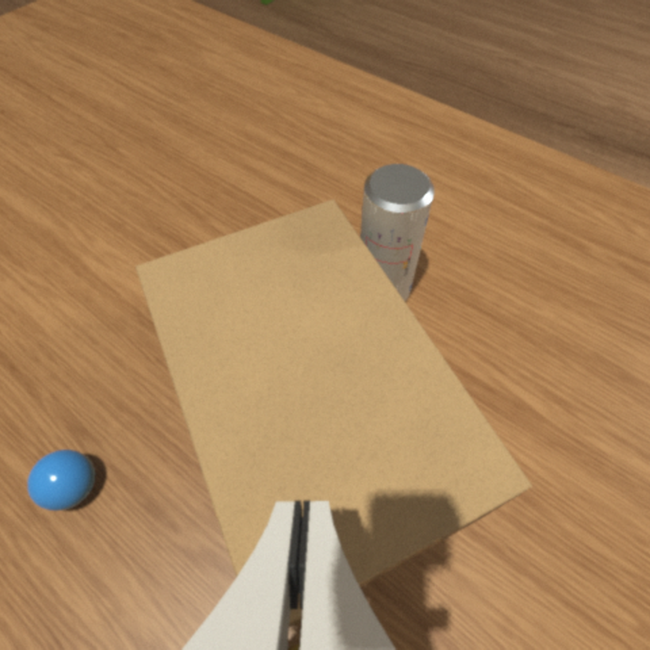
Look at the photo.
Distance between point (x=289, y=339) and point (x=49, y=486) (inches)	8 in
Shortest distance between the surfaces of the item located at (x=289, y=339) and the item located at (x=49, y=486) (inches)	3 in
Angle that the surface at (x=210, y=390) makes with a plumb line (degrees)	90°
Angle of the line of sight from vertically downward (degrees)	32°
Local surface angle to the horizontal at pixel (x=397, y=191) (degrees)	0°
